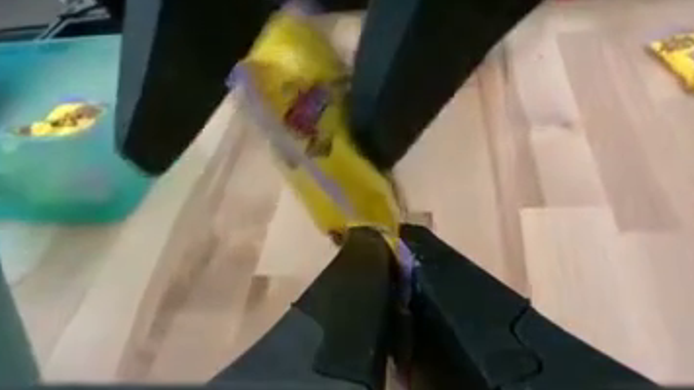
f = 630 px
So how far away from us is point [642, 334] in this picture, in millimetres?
257 millimetres
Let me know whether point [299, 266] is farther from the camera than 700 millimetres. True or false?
false
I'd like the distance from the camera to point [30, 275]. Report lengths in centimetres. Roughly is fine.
34 centimetres
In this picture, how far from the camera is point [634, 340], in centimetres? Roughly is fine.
26 centimetres
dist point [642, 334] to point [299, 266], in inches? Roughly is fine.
6 inches
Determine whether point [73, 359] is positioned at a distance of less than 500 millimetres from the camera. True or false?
true
